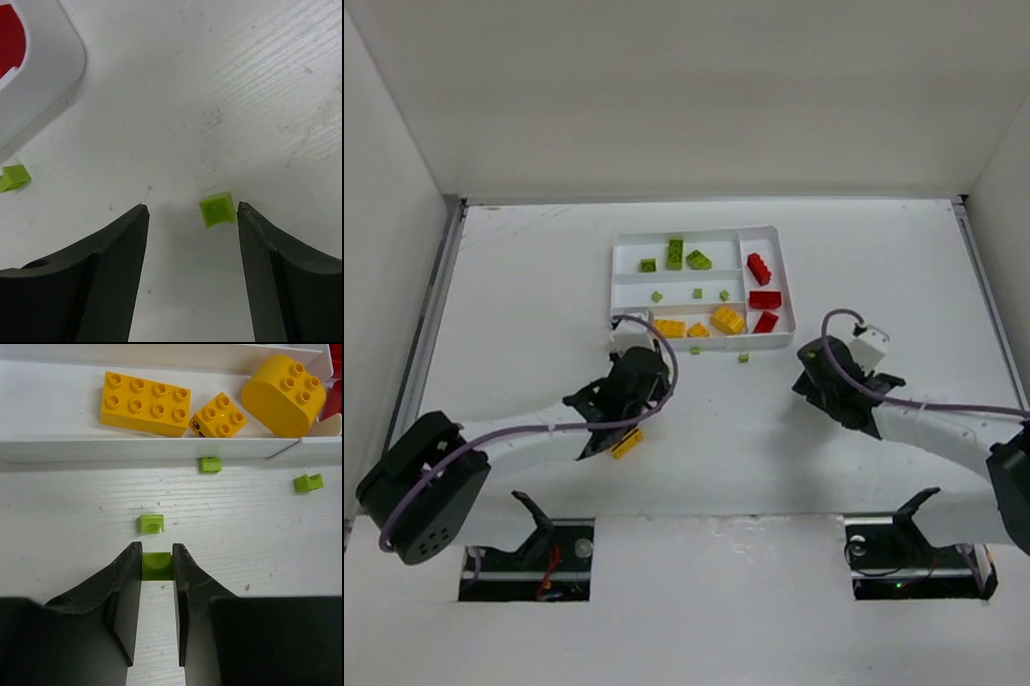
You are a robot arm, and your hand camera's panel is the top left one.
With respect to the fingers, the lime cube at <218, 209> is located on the right.
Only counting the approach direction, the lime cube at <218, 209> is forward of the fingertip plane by 9 millimetres.
